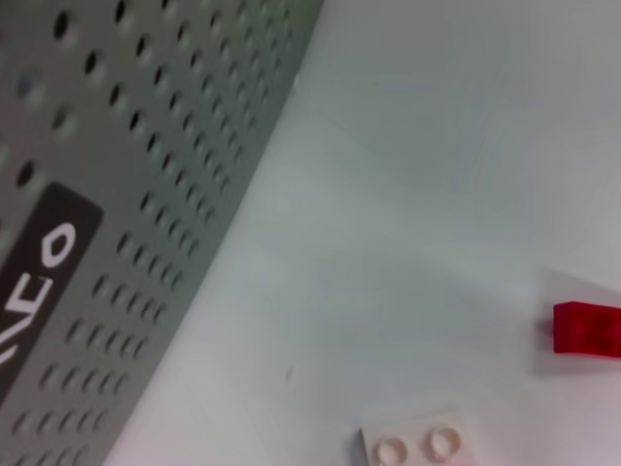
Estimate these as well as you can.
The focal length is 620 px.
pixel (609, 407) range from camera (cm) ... 19.5
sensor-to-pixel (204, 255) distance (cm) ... 18.8
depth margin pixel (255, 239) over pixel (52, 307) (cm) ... 9.7
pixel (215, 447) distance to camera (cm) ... 19.7
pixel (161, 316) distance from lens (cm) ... 17.3
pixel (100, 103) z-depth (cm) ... 10.5
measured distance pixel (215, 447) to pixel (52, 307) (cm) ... 9.8
